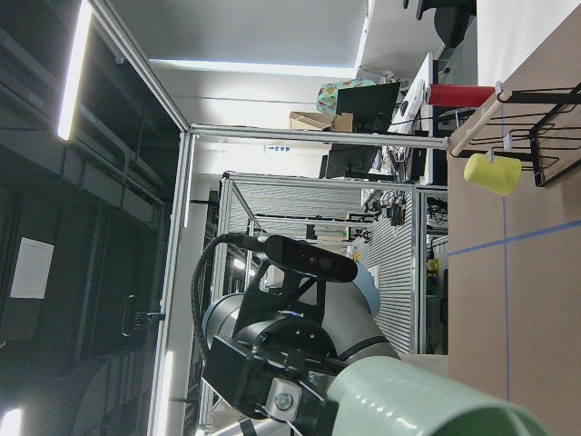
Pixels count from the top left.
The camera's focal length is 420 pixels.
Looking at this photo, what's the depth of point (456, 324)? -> Around 51 in.
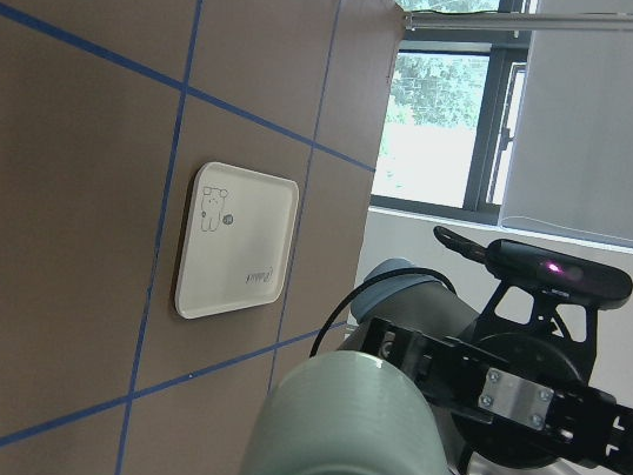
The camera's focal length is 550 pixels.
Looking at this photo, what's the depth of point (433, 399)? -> Around 11 in.
